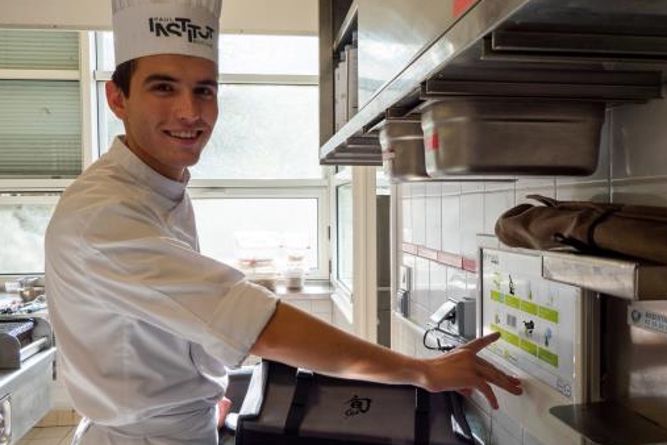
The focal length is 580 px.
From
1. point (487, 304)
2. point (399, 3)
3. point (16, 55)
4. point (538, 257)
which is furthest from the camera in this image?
point (16, 55)

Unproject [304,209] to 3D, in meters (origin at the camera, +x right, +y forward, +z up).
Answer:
(-0.21, 4.23, 0.09)

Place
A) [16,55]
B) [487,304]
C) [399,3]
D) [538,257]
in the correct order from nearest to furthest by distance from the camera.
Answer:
1. [399,3]
2. [538,257]
3. [487,304]
4. [16,55]

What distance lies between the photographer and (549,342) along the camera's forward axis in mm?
966

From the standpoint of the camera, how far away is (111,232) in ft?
3.16

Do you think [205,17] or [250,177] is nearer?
[205,17]

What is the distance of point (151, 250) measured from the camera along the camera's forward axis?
3.05 feet

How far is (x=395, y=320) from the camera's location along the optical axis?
2.27m

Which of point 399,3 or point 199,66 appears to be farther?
point 199,66

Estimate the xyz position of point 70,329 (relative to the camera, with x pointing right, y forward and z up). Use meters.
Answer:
(-0.53, 1.16, -0.21)

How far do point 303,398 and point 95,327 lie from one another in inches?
20.8

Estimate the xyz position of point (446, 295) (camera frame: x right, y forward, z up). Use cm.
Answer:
(32, 161, -20)

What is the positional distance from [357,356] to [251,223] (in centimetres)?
335

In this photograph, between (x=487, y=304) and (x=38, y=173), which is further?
(x=38, y=173)

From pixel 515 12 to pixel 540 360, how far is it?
723 millimetres

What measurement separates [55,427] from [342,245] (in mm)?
2213

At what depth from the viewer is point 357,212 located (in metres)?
2.63

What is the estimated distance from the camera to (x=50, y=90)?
3.93 meters

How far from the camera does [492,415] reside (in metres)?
1.39

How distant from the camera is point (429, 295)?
1786mm

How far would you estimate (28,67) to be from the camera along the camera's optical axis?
390 cm

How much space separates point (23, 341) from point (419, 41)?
2055mm

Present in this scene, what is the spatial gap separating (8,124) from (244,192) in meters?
1.62
